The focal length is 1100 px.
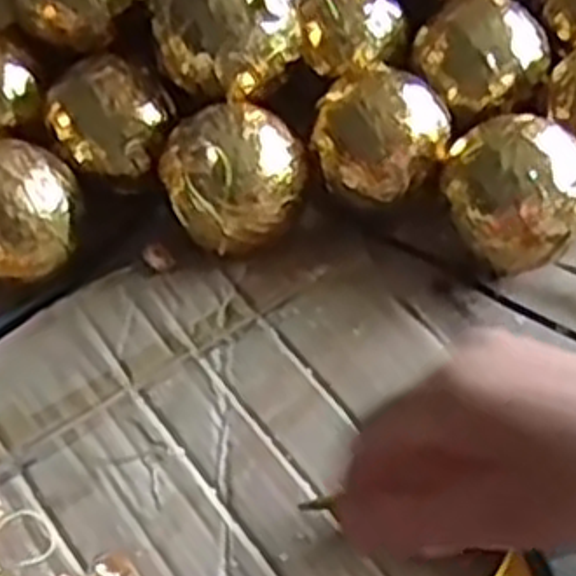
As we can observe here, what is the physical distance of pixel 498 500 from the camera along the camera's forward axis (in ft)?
1.103

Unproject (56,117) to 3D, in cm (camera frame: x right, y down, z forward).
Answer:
(-12.0, -8.8, 58.7)

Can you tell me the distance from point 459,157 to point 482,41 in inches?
3.17

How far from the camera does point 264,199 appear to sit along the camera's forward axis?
547mm

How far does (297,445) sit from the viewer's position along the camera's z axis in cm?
50.9

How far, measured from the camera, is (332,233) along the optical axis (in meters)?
0.601

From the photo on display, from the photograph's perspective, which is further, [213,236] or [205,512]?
[213,236]

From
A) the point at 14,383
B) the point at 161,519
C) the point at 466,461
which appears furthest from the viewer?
the point at 14,383

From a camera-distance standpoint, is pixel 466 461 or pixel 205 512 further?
pixel 205 512

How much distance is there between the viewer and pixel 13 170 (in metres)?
0.549

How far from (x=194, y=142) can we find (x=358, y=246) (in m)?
0.105

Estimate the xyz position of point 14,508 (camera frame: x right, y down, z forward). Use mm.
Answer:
(-125, 101, 501)

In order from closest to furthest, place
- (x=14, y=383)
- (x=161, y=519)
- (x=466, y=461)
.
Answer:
(x=466, y=461), (x=161, y=519), (x=14, y=383)

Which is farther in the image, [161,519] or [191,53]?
[191,53]

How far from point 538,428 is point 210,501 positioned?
0.212m

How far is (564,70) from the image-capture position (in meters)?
0.601

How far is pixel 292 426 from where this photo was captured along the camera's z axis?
0.516 m

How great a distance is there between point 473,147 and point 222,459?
19.3cm

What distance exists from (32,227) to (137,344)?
7.6 centimetres

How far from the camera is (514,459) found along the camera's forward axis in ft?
1.087

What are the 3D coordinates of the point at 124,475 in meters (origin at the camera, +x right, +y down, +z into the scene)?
(-0.076, 0.088, 0.510)

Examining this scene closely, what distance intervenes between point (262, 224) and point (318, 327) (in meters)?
0.058

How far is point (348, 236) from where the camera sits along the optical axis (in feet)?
1.956
